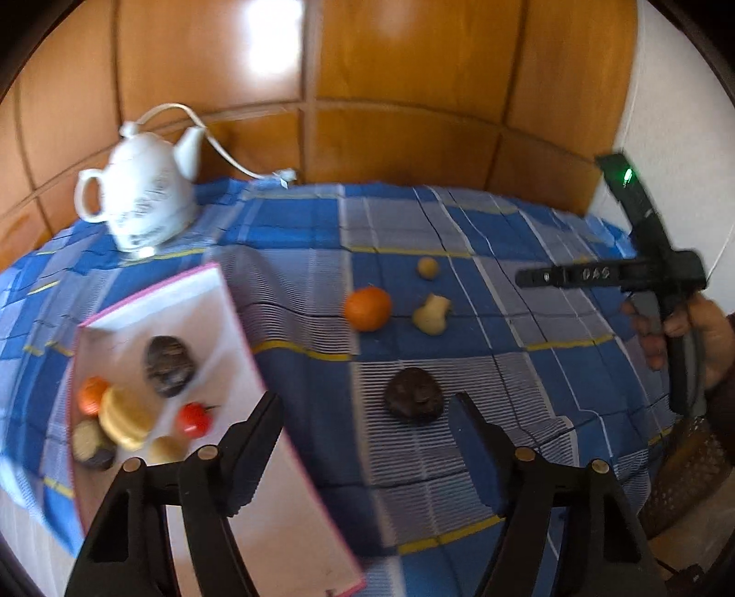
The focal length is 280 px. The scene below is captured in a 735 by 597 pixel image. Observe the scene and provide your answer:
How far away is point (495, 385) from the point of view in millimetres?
228

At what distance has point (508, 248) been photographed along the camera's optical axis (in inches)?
15.17

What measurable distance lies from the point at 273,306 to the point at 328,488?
162mm

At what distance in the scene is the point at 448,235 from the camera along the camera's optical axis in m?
0.384

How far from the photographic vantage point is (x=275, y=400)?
0.099 meters

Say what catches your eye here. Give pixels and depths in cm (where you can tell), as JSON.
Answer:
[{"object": "small tan ball", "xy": [428, 267], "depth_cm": 30.9}, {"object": "white wall", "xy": [679, 115]}, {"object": "white kettle", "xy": [147, 197], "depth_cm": 26.1}, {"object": "dark round fruit", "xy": [414, 401], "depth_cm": 18.9}]

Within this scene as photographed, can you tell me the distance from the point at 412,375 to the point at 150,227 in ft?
1.244

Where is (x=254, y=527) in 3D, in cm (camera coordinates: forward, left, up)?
(13.5, 7.1, -13.3)

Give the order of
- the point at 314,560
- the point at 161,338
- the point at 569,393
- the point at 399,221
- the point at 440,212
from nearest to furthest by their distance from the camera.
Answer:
the point at 314,560
the point at 161,338
the point at 569,393
the point at 399,221
the point at 440,212

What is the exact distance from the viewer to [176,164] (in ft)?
0.928

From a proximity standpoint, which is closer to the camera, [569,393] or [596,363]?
[569,393]

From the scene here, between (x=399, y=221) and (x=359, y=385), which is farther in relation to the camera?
(x=399, y=221)

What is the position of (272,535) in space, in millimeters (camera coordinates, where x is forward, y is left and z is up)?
(133, 59, -136)

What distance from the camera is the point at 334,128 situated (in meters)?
0.418

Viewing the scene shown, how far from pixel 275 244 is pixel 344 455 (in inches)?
10.27

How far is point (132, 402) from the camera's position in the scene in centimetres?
16.1

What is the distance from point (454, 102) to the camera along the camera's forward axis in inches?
15.31

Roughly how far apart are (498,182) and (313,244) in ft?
1.516
